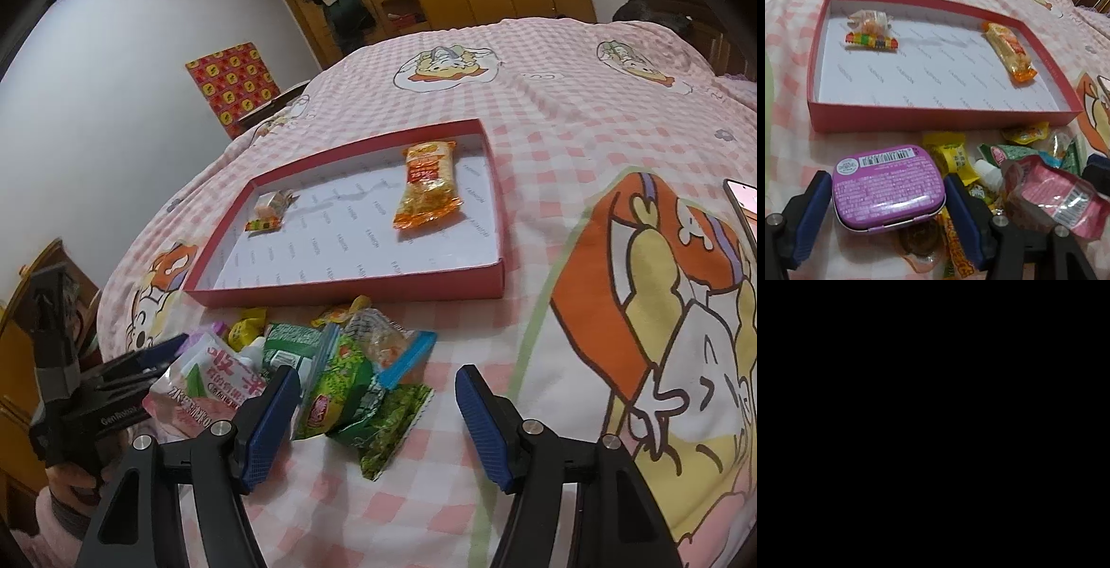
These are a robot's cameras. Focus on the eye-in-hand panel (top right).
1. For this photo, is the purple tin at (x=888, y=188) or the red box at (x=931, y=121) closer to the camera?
the purple tin
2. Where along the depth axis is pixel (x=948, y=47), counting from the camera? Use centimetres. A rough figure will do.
24 cm
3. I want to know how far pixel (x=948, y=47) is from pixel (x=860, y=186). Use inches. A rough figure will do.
7 in
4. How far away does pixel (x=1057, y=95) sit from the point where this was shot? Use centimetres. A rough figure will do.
26 cm
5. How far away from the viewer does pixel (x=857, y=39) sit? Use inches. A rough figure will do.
7 in
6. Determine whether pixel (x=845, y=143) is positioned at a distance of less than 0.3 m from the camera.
yes
